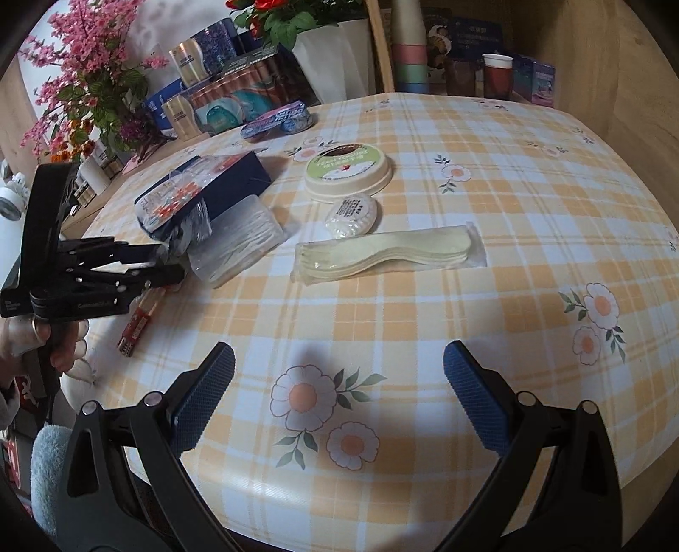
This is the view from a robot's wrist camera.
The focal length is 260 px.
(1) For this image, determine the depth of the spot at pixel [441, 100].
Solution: Looks like 36.0 centimeters.
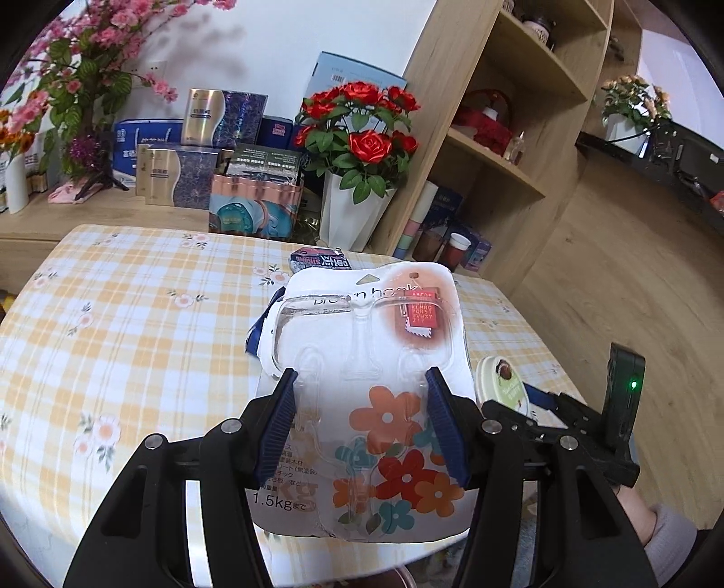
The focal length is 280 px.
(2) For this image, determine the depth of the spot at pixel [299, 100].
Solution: Looks like 67.8 centimeters.
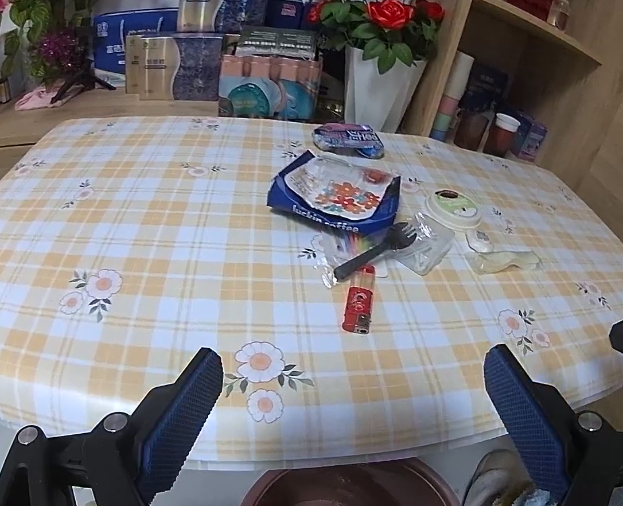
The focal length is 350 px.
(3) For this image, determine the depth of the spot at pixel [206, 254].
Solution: Looks like 35.3 centimeters.
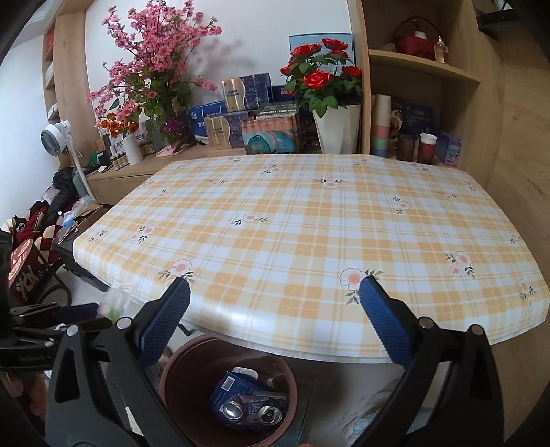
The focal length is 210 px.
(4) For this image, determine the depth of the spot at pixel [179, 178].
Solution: Looks like 64.8 centimeters.
